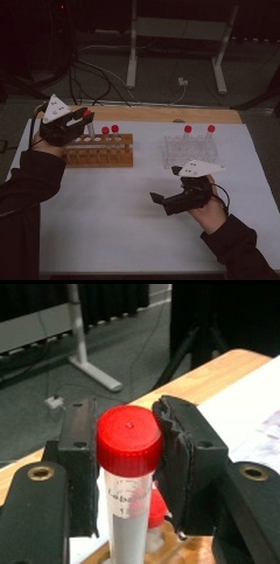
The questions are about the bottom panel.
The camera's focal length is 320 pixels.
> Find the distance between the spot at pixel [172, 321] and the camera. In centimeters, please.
151.5 cm
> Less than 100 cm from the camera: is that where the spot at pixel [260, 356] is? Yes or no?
yes
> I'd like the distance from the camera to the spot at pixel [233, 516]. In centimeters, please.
6.8 cm
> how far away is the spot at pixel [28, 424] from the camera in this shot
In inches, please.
58.0 in
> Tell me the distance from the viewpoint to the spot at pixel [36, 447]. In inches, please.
52.7 in
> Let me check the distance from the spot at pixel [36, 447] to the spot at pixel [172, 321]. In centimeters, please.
85.6 cm
